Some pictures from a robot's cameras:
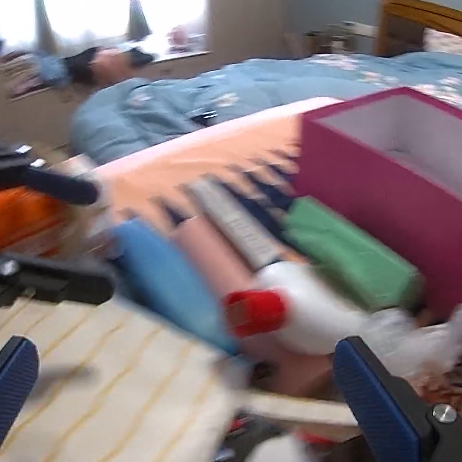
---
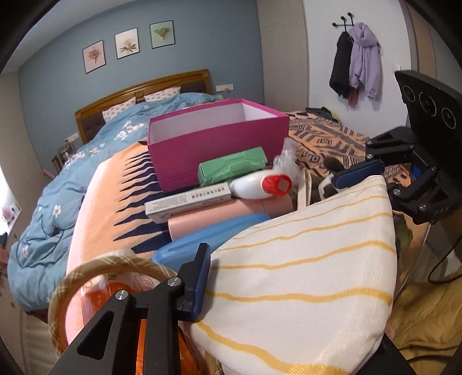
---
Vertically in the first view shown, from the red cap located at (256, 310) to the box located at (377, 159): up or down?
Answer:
Up
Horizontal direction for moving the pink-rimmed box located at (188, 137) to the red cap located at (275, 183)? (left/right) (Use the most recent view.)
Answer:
Right
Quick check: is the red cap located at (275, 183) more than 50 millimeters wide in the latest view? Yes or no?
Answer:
No
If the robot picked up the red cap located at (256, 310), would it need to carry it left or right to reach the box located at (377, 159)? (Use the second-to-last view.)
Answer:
Right
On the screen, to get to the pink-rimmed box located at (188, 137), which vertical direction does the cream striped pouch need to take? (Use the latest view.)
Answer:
Up
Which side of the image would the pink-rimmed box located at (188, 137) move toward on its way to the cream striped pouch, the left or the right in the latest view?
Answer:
Right
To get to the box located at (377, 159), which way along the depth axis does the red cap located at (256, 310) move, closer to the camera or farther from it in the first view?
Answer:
Farther
